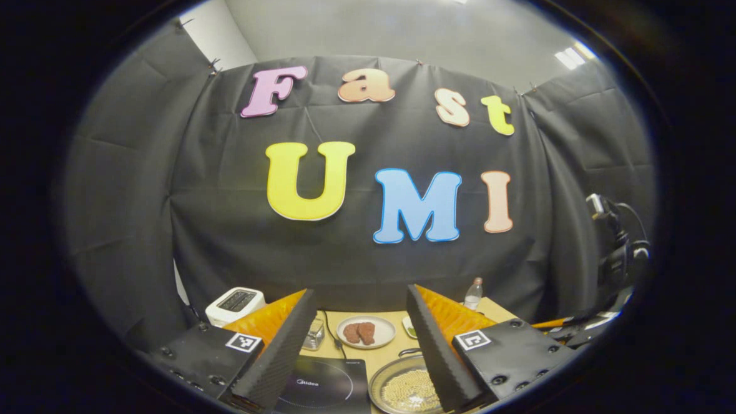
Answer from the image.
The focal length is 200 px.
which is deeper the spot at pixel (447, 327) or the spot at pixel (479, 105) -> The spot at pixel (479, 105)
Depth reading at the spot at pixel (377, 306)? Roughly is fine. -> Approx. 772 millimeters
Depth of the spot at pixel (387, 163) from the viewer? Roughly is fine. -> Approx. 759 millimeters
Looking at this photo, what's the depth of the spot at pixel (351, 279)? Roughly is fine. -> Approx. 759 millimeters
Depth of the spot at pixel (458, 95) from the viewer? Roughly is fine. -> Approx. 770 millimeters
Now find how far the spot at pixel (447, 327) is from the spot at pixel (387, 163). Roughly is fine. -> Approx. 725 millimeters
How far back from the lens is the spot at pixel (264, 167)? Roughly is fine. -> Approx. 707 millimeters
